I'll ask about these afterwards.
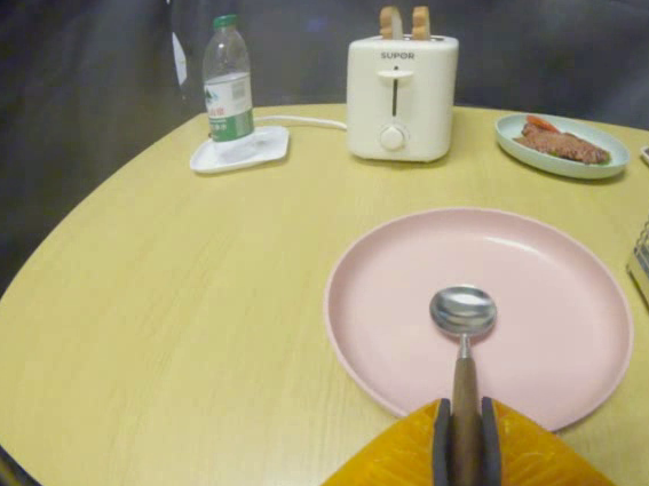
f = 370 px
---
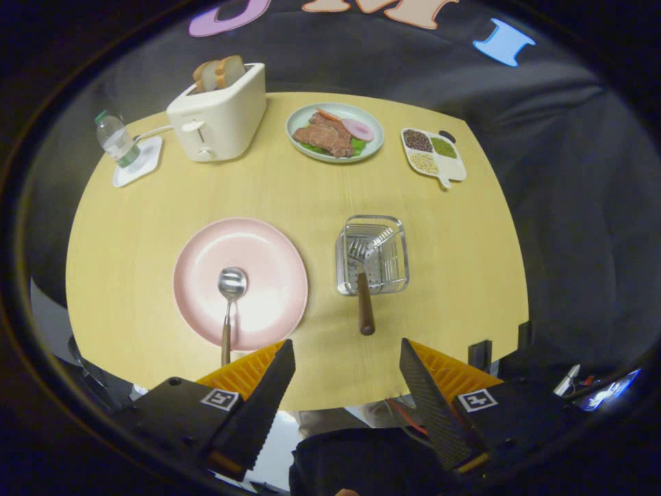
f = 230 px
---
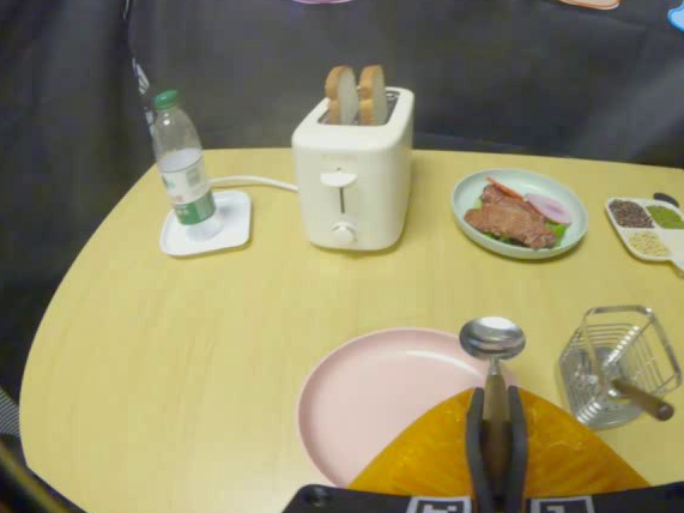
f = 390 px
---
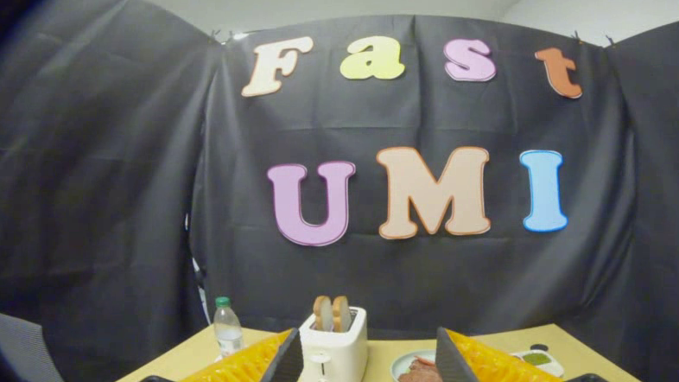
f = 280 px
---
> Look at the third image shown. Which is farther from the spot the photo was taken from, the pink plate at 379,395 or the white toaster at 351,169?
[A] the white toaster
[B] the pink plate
A
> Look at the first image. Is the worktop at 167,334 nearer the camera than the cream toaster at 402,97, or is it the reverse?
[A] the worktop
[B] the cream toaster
A
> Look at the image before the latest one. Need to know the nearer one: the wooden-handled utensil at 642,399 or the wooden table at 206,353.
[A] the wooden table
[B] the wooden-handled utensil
B
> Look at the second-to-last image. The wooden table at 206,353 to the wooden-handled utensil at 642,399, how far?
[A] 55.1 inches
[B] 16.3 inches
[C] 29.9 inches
B
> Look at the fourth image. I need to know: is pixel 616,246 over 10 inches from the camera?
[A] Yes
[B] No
A
